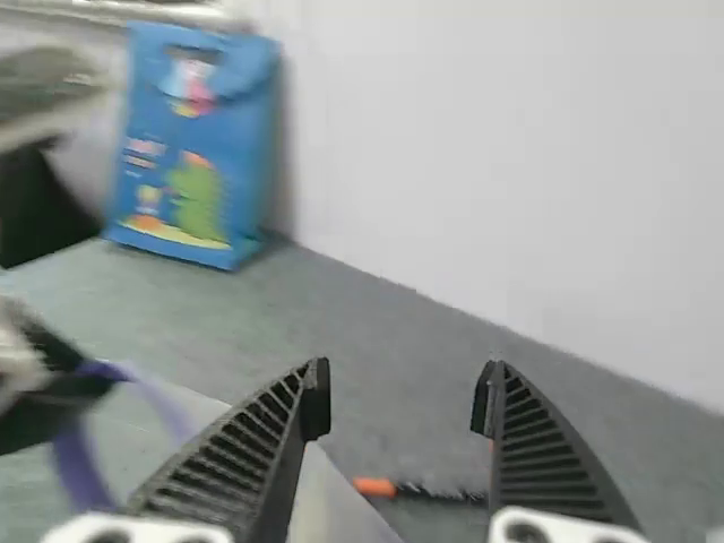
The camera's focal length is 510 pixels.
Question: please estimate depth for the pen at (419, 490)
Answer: Maybe 36 cm.

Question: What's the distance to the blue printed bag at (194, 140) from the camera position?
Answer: The camera is 61 cm from the blue printed bag at (194, 140).

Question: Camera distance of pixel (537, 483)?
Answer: The depth is 8 cm.

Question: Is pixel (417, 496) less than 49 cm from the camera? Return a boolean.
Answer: true

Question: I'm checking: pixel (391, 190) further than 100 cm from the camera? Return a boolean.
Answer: false

